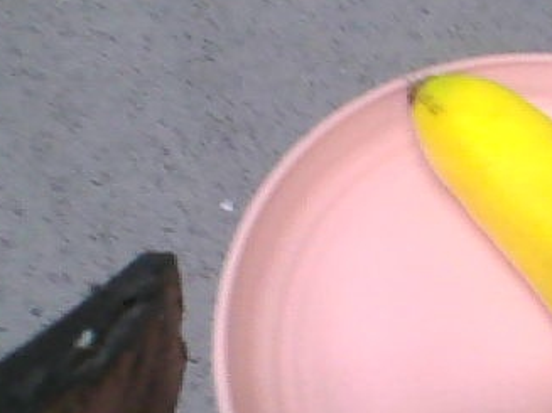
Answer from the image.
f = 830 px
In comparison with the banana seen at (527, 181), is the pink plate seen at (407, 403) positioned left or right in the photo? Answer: Left
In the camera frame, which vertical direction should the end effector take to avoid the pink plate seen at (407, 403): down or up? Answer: Up
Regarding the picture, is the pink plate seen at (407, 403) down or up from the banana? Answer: Down
